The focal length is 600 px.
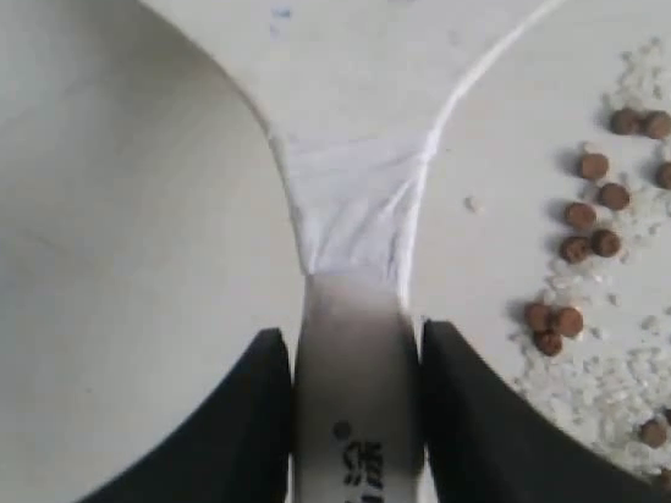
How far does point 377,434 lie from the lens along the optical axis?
0.094 metres

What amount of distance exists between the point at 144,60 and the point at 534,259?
0.119 metres

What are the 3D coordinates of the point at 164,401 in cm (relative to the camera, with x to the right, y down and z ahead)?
(-4.9, 4.3, 17.7)

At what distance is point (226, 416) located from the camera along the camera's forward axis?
3.39 inches

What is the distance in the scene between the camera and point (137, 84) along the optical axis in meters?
0.158

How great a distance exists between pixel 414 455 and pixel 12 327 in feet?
0.421

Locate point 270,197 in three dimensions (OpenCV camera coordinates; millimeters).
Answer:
(-18, -15, 165)

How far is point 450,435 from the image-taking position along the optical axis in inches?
3.60

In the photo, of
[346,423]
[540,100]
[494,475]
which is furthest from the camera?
[540,100]

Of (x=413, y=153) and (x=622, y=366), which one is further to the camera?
(x=622, y=366)

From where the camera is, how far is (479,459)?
0.073m

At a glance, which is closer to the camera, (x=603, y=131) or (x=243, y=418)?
(x=243, y=418)

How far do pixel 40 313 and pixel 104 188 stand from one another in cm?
4.0

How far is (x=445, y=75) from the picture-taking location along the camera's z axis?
0.097 meters

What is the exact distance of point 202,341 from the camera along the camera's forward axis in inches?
6.84

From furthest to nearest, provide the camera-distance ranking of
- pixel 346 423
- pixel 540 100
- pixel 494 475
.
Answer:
1. pixel 540 100
2. pixel 346 423
3. pixel 494 475

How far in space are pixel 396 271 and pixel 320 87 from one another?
3.4cm

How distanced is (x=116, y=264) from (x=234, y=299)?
33 mm

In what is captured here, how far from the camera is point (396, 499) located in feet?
0.304

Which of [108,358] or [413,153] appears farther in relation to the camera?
[108,358]

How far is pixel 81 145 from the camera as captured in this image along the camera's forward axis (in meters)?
0.162

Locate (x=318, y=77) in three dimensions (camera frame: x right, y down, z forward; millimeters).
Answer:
(-3, -29, 98)
